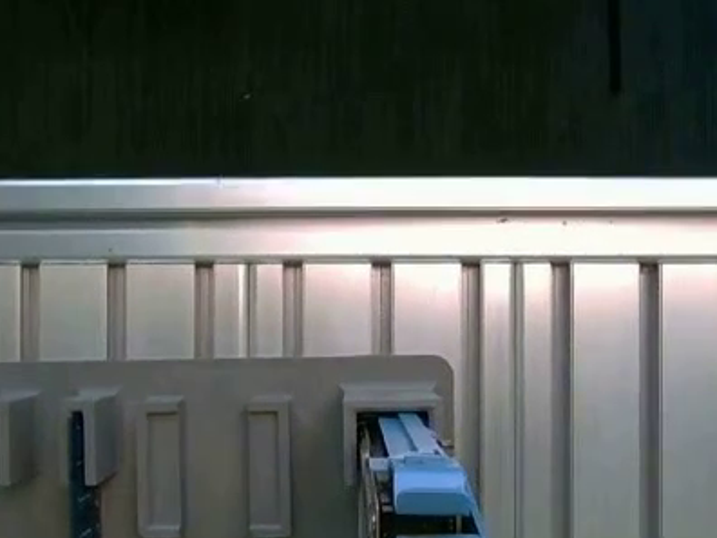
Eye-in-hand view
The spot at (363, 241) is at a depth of 32.1 centimetres.
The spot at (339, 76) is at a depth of 113.8 centimetres.
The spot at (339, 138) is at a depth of 112.8 centimetres.
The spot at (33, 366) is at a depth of 31.1 centimetres.
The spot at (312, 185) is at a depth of 32.1 centimetres.
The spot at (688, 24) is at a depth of 115.8 centimetres.
